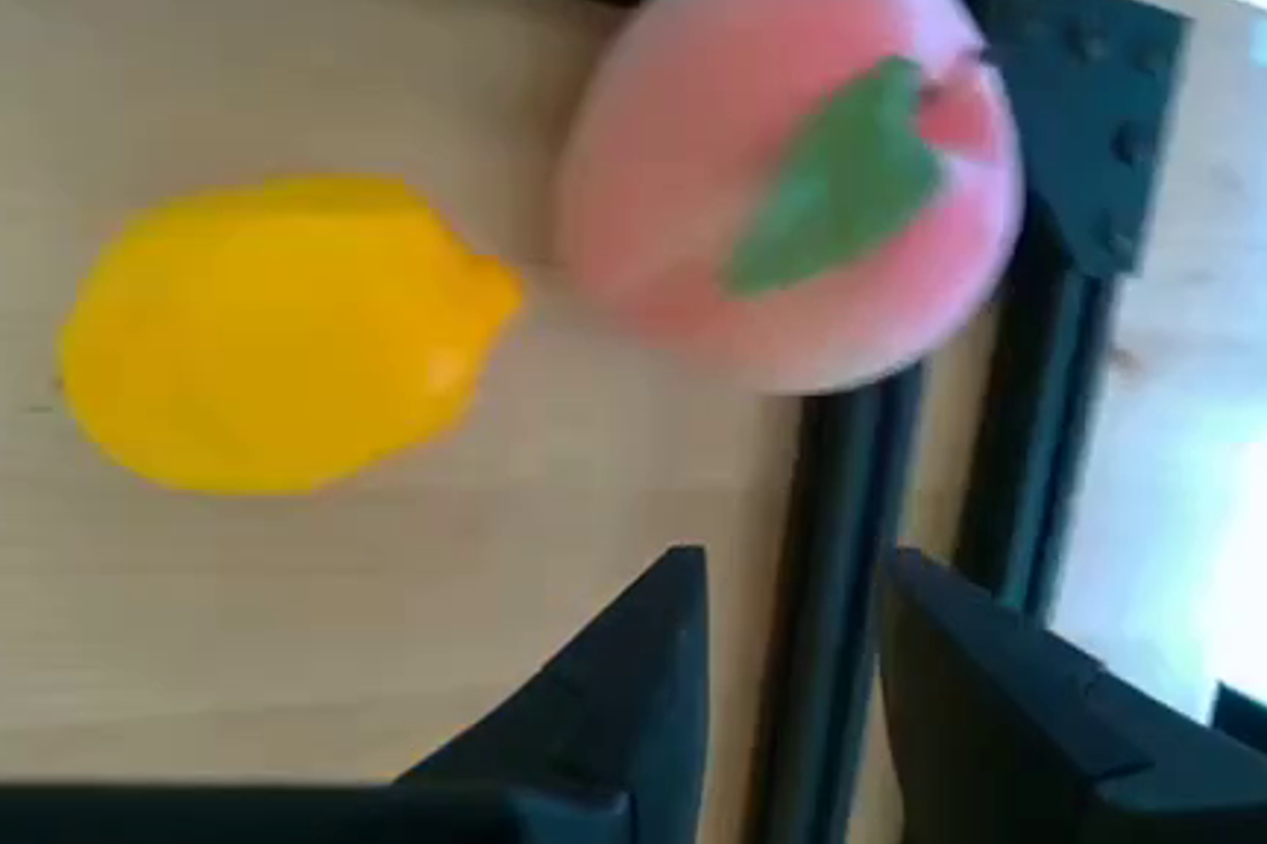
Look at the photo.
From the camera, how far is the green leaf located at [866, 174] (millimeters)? Estimated at 127 mm.
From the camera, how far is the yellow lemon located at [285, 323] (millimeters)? Estimated at 133 mm.
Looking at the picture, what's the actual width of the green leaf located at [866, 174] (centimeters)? 1.9 cm, roughly.
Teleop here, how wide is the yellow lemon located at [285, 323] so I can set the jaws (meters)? Something like 0.045 m.
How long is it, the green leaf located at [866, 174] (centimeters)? Somewhere around 3.4 cm.
